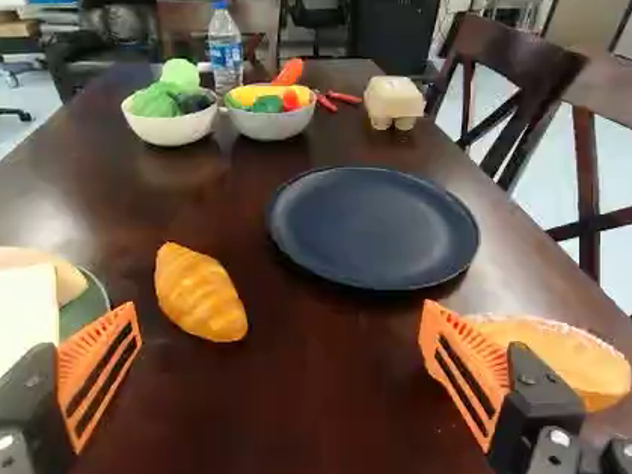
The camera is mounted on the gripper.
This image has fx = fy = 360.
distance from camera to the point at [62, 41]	83in
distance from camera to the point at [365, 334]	13in
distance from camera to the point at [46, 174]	21in
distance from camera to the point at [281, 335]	13in
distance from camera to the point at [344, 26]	136in
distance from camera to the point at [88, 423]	5in
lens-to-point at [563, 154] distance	93in
